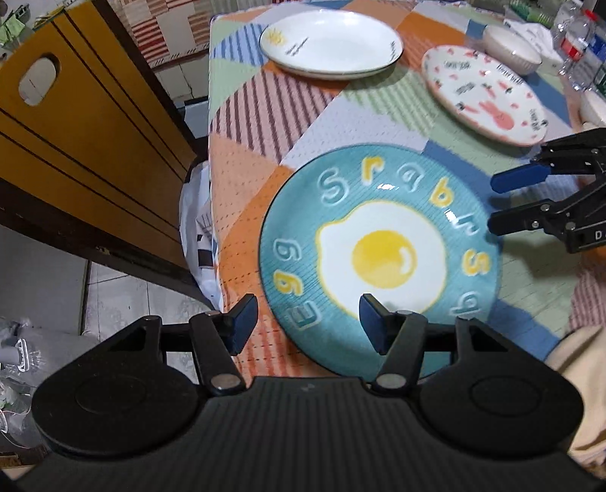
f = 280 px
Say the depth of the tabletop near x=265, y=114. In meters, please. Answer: About 0.303 m from the camera.
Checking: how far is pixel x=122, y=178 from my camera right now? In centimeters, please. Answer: It's about 37.4 cm away.
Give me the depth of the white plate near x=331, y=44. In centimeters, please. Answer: Somewhere near 35.1 cm.
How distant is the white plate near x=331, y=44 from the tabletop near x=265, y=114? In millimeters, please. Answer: About 175 mm apart.
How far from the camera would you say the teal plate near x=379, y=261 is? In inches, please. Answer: The camera is 8.9 in from the teal plate near x=379, y=261.
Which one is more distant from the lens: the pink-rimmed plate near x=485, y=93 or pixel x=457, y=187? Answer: The pink-rimmed plate near x=485, y=93 is farther.
